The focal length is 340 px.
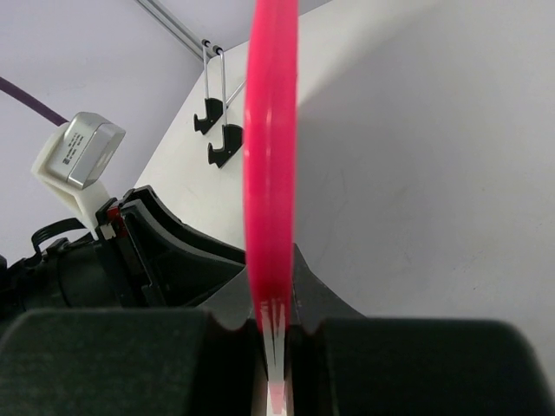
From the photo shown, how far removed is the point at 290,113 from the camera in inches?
2.39

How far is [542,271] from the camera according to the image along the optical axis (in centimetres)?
19.0

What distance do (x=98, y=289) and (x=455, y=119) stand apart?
0.981 feet

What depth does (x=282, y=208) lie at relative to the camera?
0.206 ft

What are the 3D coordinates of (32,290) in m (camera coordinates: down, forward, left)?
(0.050, 0.215, 0.158)

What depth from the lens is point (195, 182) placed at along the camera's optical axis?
0.571 meters

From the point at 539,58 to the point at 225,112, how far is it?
0.468 meters

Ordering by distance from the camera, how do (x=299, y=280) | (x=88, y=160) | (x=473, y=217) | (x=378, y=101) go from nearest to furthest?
(x=299, y=280), (x=88, y=160), (x=473, y=217), (x=378, y=101)

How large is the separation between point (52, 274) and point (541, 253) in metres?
0.301

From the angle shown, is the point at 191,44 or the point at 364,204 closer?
the point at 364,204

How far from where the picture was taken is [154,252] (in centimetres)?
21.7

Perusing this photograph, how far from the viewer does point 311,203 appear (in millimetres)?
348

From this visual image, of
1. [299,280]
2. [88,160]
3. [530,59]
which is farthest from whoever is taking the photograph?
[530,59]

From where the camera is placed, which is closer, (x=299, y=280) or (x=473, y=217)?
(x=299, y=280)

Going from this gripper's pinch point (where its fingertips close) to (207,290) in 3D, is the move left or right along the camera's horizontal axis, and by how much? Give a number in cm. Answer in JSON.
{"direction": "left", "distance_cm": 4.9}

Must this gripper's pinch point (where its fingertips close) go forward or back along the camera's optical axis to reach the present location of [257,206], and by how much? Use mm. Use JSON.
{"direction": "back", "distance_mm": 87}

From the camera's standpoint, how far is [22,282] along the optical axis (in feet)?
0.707

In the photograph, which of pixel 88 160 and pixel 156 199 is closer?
pixel 88 160

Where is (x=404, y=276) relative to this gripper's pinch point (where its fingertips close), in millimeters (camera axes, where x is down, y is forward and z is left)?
(29, 94, -92)

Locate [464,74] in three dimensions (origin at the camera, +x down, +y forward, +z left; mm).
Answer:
(-121, 294, -163)

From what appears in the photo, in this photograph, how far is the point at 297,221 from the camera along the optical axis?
351 mm

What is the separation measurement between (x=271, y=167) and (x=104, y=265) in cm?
18.7

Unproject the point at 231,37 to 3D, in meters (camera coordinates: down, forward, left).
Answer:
(-0.409, 0.785, 0.108)

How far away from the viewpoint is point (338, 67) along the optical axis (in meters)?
0.437

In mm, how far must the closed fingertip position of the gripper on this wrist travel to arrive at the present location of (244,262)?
139

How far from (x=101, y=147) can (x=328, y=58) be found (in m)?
0.362

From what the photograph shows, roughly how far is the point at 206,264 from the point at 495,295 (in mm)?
183
